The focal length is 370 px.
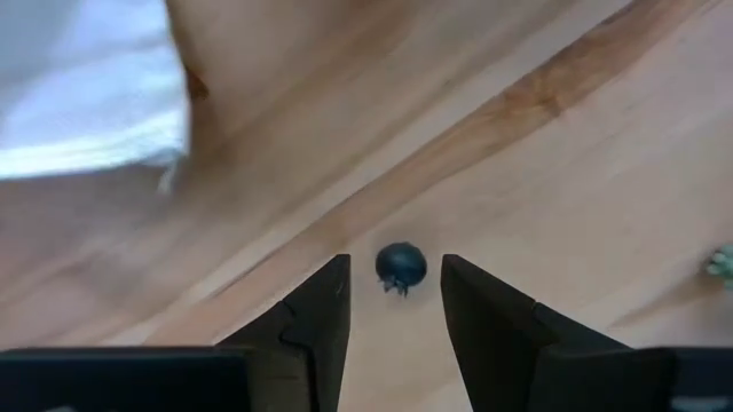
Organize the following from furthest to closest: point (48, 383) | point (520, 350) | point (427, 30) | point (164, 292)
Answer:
point (164, 292)
point (427, 30)
point (520, 350)
point (48, 383)

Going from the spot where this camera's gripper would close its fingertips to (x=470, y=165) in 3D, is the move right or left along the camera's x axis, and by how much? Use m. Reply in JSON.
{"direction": "right", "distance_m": 0.019}

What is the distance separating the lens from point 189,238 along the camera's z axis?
0.107 m

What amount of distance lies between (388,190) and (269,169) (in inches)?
1.33

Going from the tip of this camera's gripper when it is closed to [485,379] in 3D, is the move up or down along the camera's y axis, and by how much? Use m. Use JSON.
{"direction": "down", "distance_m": 0.017}

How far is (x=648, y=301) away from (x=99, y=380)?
0.542ft

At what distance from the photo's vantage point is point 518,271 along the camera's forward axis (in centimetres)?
12.5

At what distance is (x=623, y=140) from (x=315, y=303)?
0.325 ft

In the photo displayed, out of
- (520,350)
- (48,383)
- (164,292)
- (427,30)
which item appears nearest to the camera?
(48,383)

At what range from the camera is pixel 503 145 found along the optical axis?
0.104 meters

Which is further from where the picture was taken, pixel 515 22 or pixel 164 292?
pixel 164 292

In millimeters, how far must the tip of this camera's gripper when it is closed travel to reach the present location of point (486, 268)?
32

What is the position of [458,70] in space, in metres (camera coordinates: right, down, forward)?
(0.023, -0.036, 0.094)

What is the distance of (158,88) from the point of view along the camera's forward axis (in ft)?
0.265

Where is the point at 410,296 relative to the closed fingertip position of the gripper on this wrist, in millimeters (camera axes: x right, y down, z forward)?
(4, 11, 16)

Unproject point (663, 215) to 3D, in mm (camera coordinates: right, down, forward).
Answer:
(96, 2, 120)

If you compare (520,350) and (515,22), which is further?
(515,22)

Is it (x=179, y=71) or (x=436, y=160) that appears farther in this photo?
(x=436, y=160)

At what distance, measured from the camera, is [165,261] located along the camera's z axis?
0.110 m

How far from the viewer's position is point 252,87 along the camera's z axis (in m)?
0.091

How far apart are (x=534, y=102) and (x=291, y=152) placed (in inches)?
2.63

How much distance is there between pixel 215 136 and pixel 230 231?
0.092 ft

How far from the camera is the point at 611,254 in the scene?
125 mm

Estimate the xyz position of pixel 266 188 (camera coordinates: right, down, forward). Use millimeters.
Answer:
(-28, -6, 103)

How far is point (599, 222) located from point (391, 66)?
8.4 centimetres

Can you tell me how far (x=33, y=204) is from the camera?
0.098m

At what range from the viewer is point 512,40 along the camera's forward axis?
9.2 centimetres
